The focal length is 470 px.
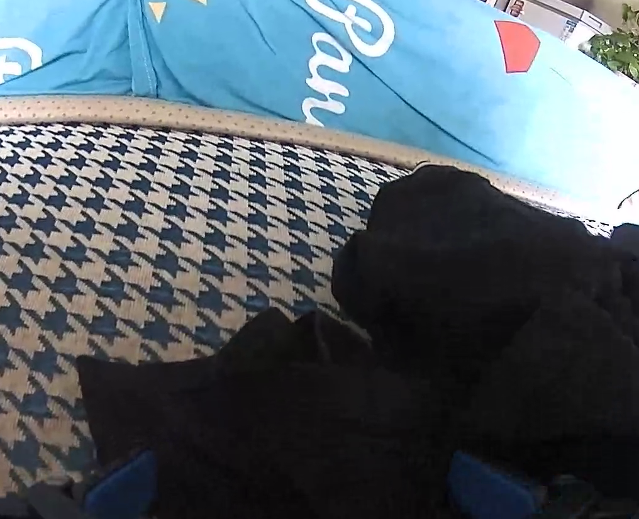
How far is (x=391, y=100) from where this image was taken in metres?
0.410

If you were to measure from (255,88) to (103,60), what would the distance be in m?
0.130

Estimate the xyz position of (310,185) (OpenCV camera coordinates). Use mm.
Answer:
(-6, -53, 331)

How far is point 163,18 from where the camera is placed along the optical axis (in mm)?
330

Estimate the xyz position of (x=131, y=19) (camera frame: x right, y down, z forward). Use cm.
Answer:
(-14.5, -19.9, 31.8)

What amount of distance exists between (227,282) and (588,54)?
71.24 inches

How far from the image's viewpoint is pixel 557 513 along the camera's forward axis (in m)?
0.072

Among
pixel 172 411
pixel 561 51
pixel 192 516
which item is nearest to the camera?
pixel 192 516

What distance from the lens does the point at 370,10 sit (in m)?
0.369

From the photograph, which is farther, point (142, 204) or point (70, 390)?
point (142, 204)

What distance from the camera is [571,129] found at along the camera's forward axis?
459mm

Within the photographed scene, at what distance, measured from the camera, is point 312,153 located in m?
0.370

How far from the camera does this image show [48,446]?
5.94 inches

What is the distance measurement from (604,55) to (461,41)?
147.0cm

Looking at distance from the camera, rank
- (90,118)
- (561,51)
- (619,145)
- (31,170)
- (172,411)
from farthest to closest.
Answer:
1. (619,145)
2. (561,51)
3. (90,118)
4. (31,170)
5. (172,411)

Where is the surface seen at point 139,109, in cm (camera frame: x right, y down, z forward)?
(-14.0, -12.3, 34.0)

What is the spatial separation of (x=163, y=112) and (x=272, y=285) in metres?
0.191

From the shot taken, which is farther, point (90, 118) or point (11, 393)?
point (90, 118)

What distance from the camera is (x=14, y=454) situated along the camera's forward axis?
0.472 feet

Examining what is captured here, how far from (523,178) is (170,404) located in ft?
1.423

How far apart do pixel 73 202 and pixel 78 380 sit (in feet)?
0.406

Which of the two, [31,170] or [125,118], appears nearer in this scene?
[31,170]

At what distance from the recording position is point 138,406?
165 millimetres
